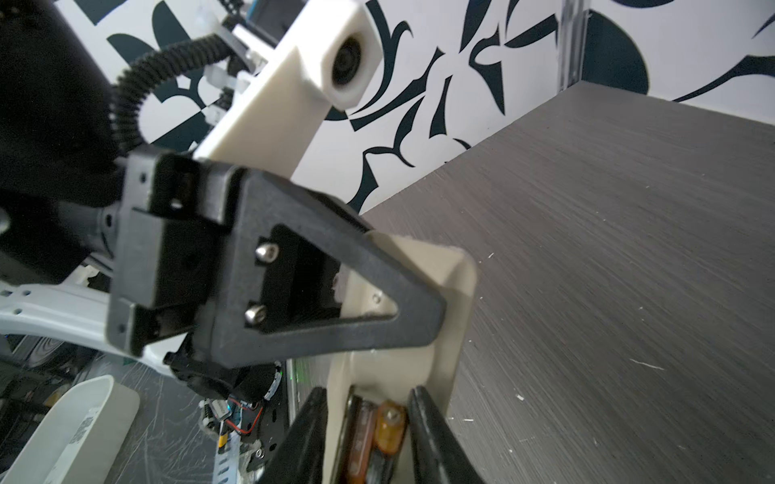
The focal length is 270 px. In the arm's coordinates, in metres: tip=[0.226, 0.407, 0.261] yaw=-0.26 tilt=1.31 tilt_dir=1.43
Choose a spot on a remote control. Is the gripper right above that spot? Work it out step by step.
Remote control: at (390, 429)
Where the gripper would land: (374, 407)
Error right in the picture ≈ 0.004 m
Error up in the picture ≈ -0.006 m
Picture right, in the arm's axes = (cos(yaw), sin(yaw)) = (cos(-0.26), sin(-0.26)) = (0.966, -0.257)
Picture up, in the arm's axes = (-sin(yaw), cos(yaw)) = (0.257, 0.966)
Move = error right × picture right + error up × picture up = 0.004 × (0.966, -0.257) + (-0.006) × (0.257, 0.966) = (0.002, -0.007) m
New position = tip + move = (0.226, 0.407) + (0.002, -0.007) = (0.228, 0.400) m
Distance to move = √(0.002² + (-0.007)²) = 0.007 m
Lined up (within 0.02 m)? 0.007 < 0.02, so yes
